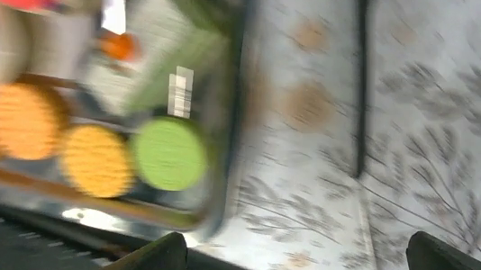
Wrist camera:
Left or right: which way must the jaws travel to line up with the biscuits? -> left
